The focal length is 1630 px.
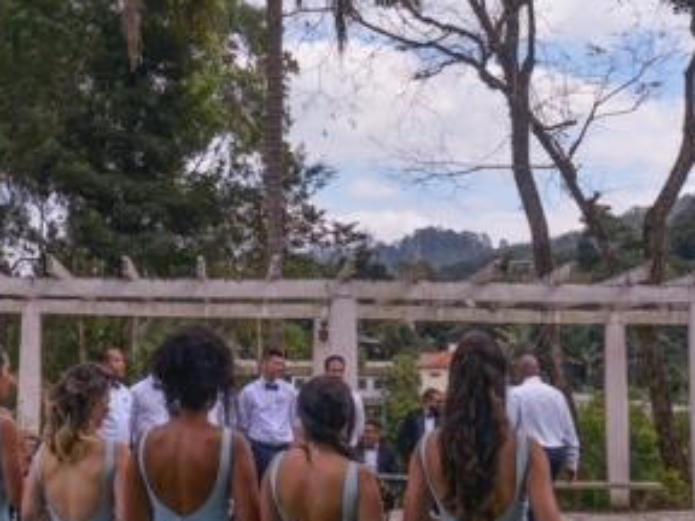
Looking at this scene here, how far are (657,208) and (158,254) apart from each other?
6.65m

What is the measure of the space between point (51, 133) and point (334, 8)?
16.9ft

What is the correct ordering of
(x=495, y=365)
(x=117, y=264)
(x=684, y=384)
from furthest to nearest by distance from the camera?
(x=684, y=384) → (x=117, y=264) → (x=495, y=365)

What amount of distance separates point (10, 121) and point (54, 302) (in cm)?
822

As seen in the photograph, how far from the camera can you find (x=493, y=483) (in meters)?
4.74

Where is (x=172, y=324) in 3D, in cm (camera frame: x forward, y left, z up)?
(2527, 271, -99)

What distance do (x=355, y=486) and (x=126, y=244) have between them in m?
17.7

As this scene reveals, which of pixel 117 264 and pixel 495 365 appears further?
pixel 117 264

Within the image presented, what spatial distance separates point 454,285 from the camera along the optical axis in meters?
15.1

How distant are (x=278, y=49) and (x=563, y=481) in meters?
5.92

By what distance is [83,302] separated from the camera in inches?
606

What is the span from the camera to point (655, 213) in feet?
68.4

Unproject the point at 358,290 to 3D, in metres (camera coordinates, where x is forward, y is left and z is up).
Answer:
(14.52, -0.09, -0.26)

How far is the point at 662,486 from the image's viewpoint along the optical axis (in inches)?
747

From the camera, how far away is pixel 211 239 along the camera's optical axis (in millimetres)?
23199

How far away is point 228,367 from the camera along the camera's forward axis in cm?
498

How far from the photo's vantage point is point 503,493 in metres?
4.76

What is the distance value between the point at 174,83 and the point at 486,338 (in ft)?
60.9

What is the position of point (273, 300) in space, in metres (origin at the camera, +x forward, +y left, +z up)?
(15.03, 0.68, -0.36)

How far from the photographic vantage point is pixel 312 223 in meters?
25.7

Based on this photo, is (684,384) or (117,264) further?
(684,384)

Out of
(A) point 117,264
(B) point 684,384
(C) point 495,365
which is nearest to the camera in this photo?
(C) point 495,365
